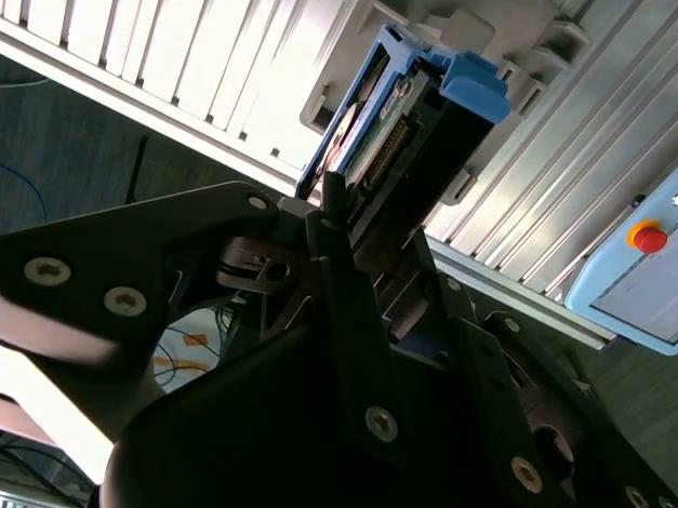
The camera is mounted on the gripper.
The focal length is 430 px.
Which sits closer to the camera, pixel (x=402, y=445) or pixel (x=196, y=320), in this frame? pixel (x=402, y=445)
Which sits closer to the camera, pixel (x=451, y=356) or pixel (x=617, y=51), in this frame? pixel (x=451, y=356)
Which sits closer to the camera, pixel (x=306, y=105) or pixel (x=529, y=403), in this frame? pixel (x=529, y=403)
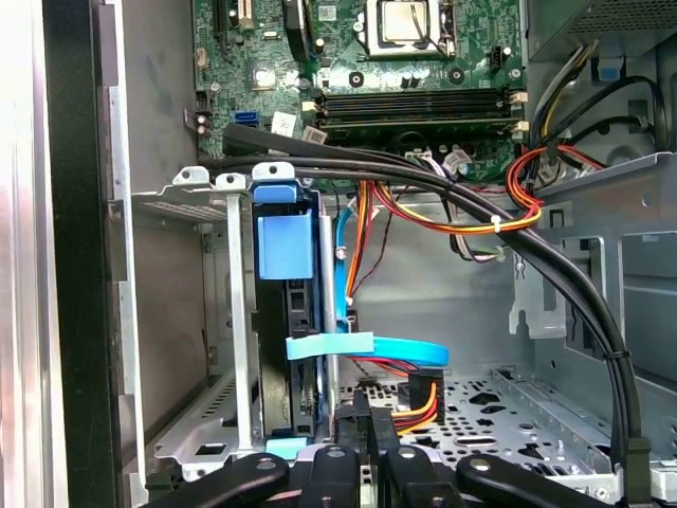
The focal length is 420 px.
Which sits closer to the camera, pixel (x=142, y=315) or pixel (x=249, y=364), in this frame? pixel (x=249, y=364)
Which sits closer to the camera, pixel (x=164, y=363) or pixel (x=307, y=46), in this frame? pixel (x=164, y=363)
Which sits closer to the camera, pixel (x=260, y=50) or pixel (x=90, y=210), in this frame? pixel (x=90, y=210)
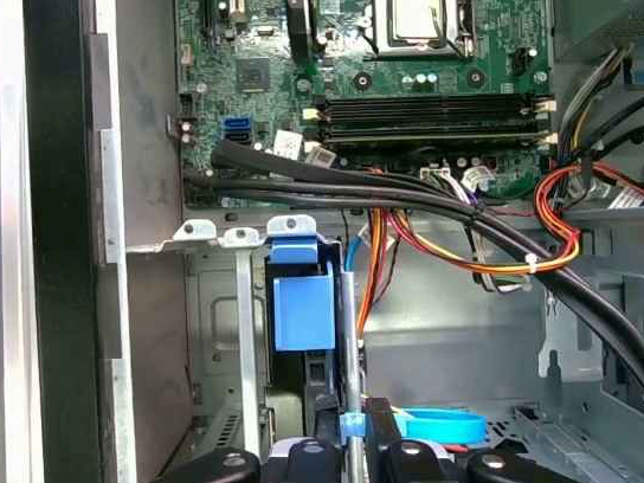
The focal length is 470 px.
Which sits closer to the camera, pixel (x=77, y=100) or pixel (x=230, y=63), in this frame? pixel (x=77, y=100)
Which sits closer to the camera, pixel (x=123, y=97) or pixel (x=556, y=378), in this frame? pixel (x=123, y=97)
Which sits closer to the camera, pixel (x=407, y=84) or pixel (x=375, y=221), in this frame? pixel (x=375, y=221)
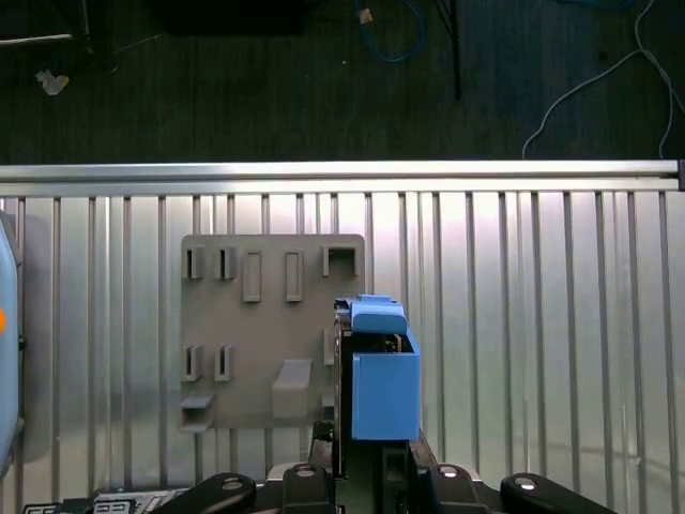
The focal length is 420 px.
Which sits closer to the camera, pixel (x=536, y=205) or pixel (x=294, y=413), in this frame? pixel (x=294, y=413)
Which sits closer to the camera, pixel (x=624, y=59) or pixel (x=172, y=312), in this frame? pixel (x=172, y=312)
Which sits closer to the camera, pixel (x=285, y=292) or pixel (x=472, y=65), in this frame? pixel (x=285, y=292)
